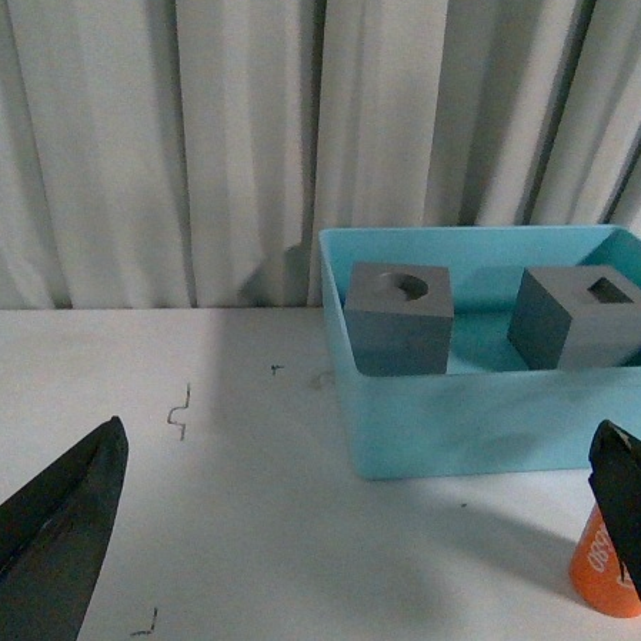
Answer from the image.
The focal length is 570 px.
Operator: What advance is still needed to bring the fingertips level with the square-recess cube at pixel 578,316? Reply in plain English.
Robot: It's 321 millimetres.
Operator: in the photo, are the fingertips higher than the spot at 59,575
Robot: Yes.
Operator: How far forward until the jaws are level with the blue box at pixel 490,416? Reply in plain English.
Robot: 222 millimetres.
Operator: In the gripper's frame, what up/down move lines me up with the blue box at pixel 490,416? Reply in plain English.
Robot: Go 190 millimetres down.
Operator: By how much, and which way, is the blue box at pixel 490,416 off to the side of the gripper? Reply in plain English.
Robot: It's 125 millimetres right.
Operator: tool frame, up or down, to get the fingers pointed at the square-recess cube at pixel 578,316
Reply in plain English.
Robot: Move the gripper down.
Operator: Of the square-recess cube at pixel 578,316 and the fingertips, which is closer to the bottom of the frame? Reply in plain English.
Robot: The fingertips are closer to the bottom edge than the square-recess cube at pixel 578,316.
